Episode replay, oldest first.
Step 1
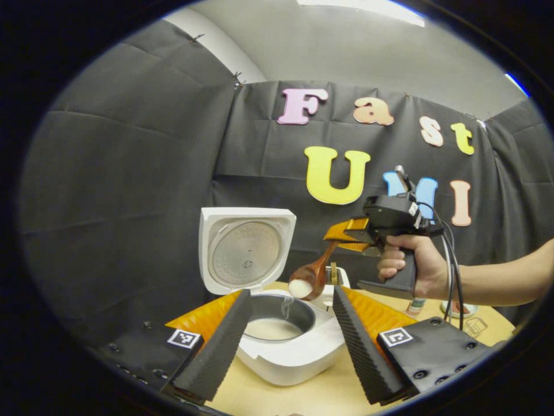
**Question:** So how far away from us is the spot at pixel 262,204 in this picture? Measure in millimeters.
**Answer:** Roughly 994 millimetres.

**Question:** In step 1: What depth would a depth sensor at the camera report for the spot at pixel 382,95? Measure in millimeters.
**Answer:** Roughly 844 millimetres.

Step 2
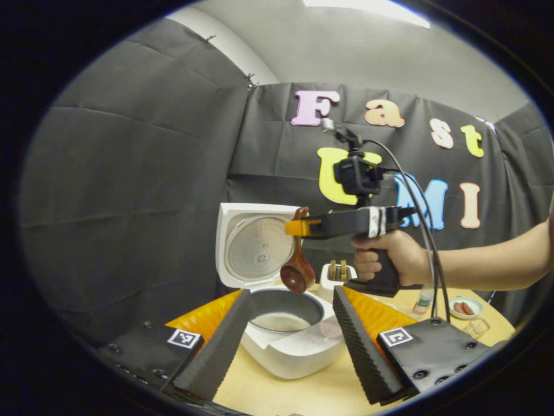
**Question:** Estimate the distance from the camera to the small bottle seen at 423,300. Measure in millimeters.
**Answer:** Roughly 434 millimetres.

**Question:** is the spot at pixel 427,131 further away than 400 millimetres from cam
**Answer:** Yep.

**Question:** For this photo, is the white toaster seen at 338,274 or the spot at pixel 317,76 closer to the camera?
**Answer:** The white toaster seen at 338,274.

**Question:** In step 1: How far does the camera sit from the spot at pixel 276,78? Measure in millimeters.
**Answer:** Roughly 2150 millimetres.

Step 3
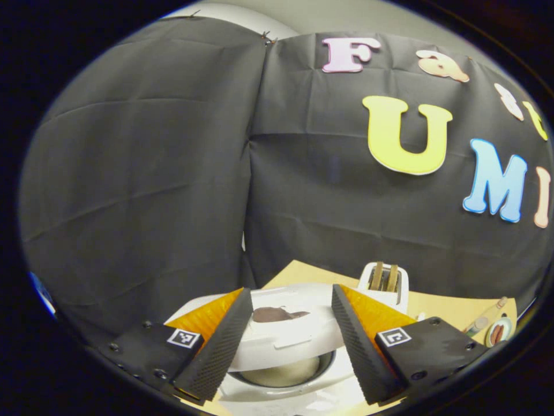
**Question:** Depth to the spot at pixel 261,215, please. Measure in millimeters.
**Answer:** Roughly 880 millimetres.

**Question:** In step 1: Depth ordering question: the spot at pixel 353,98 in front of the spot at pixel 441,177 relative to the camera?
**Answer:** Nope.

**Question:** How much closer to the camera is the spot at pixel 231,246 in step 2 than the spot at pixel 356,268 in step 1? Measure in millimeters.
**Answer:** 492 millimetres.

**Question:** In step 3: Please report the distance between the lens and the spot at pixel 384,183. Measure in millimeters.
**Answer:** Roughly 583 millimetres.

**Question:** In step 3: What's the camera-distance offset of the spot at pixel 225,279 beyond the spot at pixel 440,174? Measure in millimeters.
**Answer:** Roughly 420 millimetres.

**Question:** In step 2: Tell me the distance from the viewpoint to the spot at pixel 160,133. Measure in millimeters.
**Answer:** Roughly 620 millimetres.

